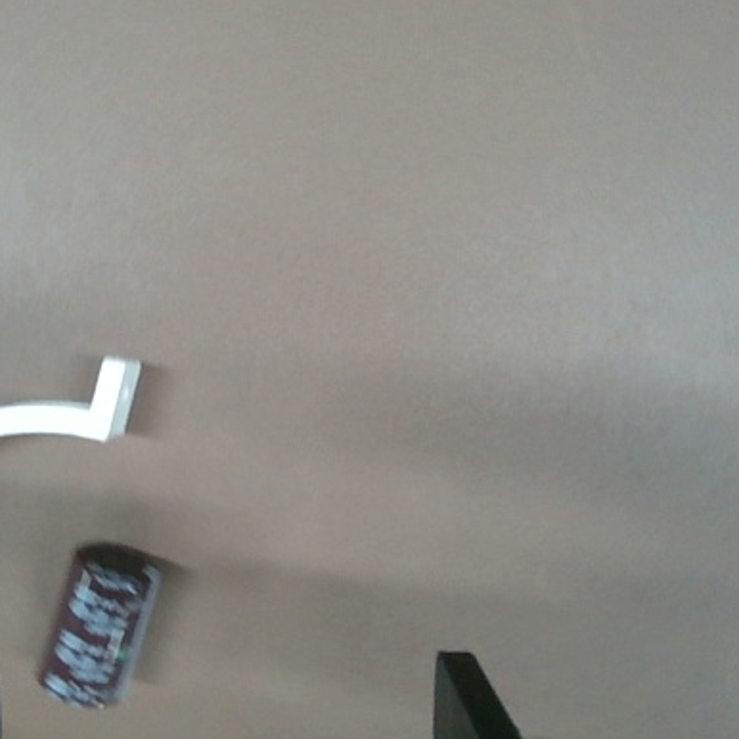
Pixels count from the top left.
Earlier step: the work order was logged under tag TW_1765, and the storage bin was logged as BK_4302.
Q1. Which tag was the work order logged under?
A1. The work order was logged under tag TW_1765.

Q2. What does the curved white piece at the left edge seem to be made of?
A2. Smooth plastic or painted metal

Q3. Let's figure out how wide the object seen at column 100, row 625 is. [millimeters]
A3. Approximately 30 mm

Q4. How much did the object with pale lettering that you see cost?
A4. The photo can't tell its price.

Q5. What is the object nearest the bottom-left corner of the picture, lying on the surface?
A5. It's a dark brownish cylinder, like a small can, with pale lettering on its side.

